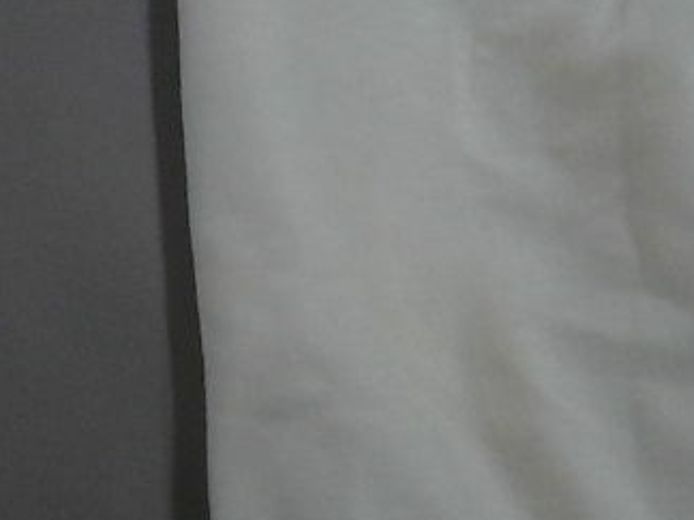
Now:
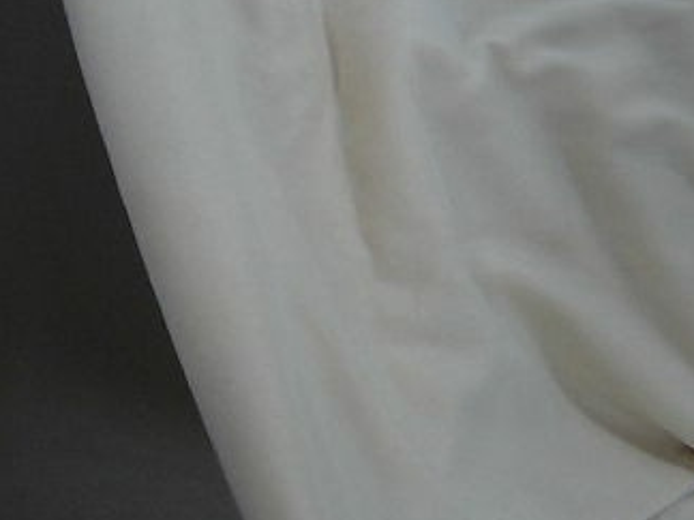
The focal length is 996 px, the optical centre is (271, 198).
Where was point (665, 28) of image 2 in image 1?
out of view
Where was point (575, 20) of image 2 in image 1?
out of view
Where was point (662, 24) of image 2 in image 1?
out of view
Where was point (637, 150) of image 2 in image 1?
out of view
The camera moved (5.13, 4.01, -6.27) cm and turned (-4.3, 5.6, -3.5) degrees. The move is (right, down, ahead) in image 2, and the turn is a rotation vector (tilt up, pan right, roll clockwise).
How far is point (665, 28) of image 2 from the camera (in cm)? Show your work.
Same point in image 1: out of view, so can't triangulate
Depth by eye ~ 30.1 cm
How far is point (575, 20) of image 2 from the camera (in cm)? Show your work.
Same point in image 1: out of view, so can't triangulate
Depth by eye ~ 29.1 cm
